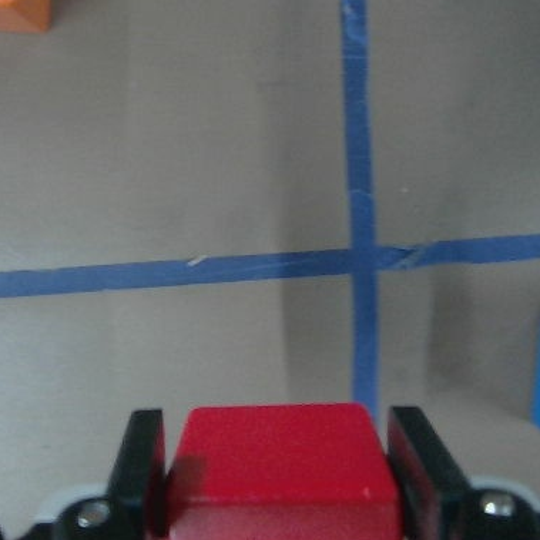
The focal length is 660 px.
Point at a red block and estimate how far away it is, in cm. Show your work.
Position in the image: (284, 475)
Endpoints: (170, 475), (391, 475)
Size in pixels = 391 − 170 = 221 px
Actual size ≈ 4.8 cm
Depth = focal length × actual size / size in pixels = 660 × 4.8 / 221 = 14.3 cm
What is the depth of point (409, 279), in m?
0.257
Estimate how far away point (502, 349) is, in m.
0.261
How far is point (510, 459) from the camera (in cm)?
26.5
